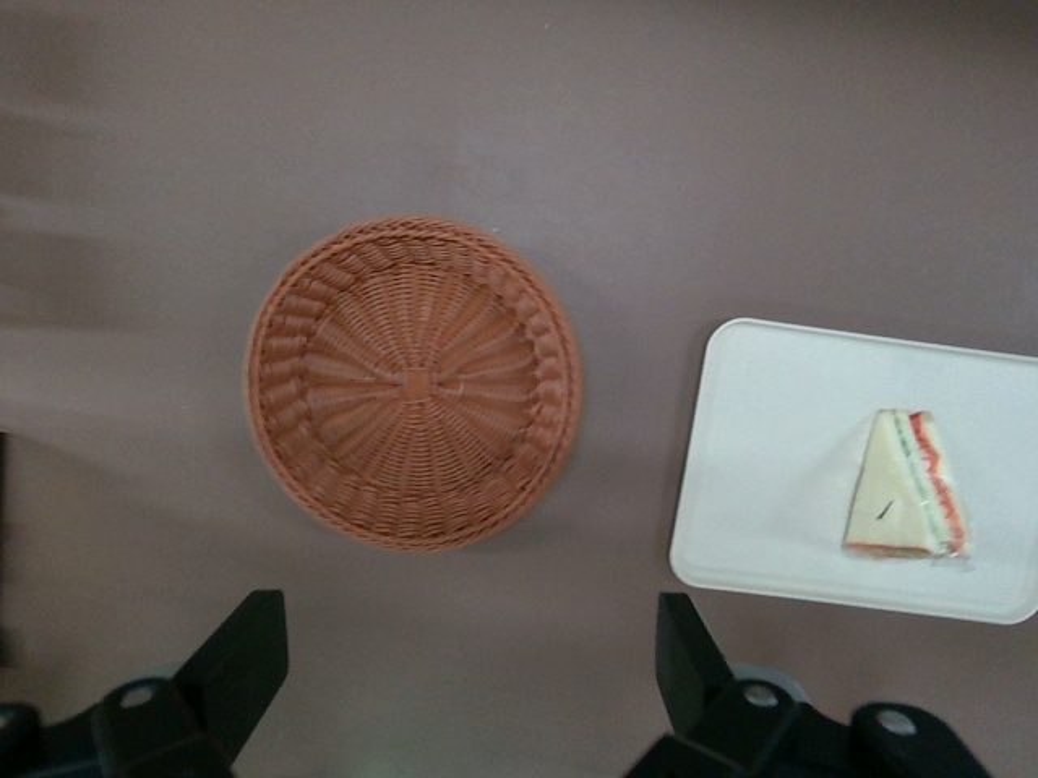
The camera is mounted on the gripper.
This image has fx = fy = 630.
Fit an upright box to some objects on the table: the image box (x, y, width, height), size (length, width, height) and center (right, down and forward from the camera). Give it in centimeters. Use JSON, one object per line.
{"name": "brown wicker basket", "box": [247, 217, 334, 332], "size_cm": [28.3, 28.2, 5.7], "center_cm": [-9.3, -0.2, 57.2]}

